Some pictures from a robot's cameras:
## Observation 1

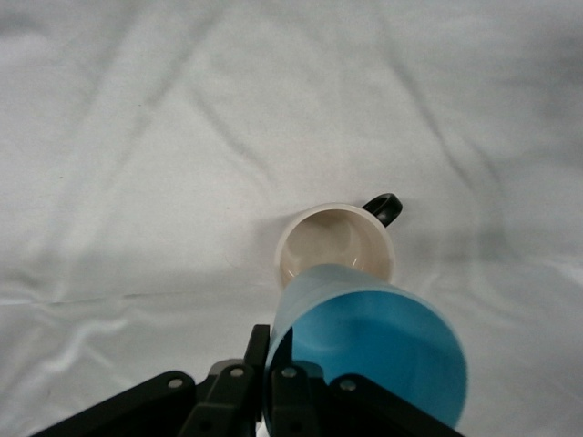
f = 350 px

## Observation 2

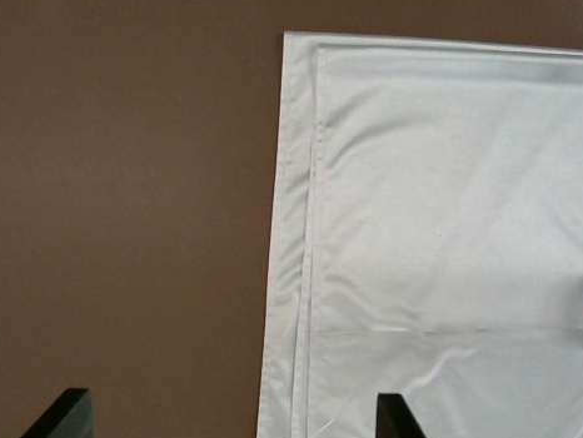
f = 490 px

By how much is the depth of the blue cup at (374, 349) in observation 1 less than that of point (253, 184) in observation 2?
40.7 centimeters
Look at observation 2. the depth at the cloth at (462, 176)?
62.4 centimeters
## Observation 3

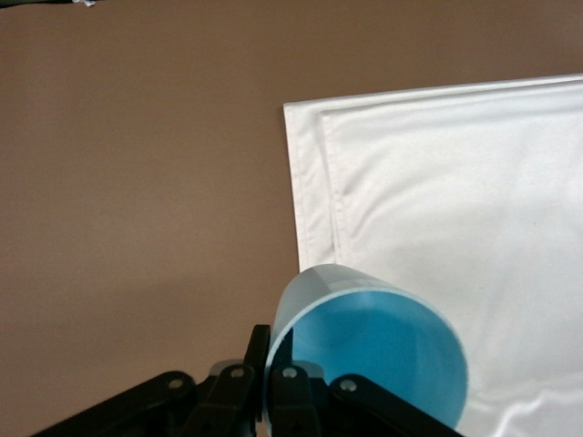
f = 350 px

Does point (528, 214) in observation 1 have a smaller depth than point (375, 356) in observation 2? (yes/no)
yes
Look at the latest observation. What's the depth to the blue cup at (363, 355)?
20.2 centimeters
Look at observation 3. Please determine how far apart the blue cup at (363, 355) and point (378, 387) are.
9.6 centimeters
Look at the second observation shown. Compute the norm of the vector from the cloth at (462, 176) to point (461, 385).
26.4 centimeters
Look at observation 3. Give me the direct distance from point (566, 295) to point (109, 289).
54.7 centimeters
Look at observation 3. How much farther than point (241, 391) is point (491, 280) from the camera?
31.4 centimeters
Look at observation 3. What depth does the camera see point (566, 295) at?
42.3 centimeters
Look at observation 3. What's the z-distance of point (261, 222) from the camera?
41.9 centimeters
